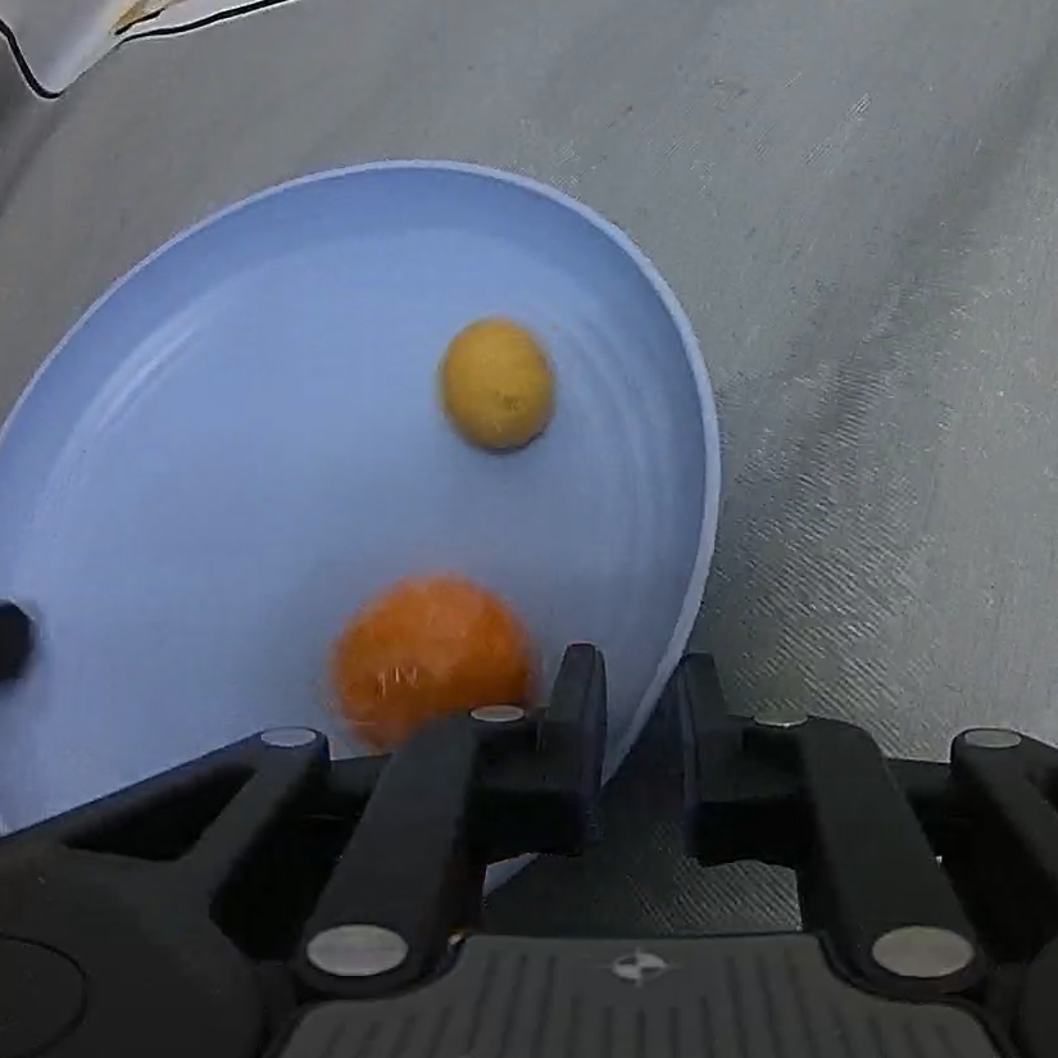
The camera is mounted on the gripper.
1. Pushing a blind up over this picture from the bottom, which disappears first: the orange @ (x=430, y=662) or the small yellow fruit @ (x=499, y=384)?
the orange
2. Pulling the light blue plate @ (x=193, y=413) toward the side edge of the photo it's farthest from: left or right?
right
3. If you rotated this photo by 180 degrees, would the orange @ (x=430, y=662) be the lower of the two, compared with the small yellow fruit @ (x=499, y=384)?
no
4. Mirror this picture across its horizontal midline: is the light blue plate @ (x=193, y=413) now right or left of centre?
left
